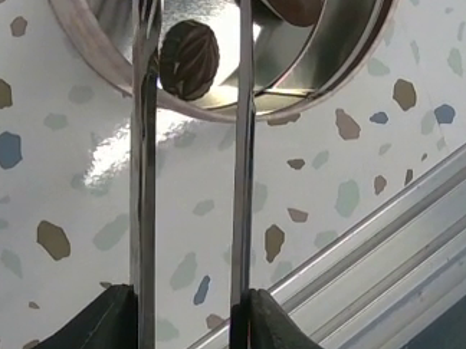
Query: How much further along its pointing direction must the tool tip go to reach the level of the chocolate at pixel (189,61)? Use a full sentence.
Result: Ignoring sideways offset, the chocolate at pixel (189,61) is ahead of the fingertips along the gripper's pointing direction by 122 mm.
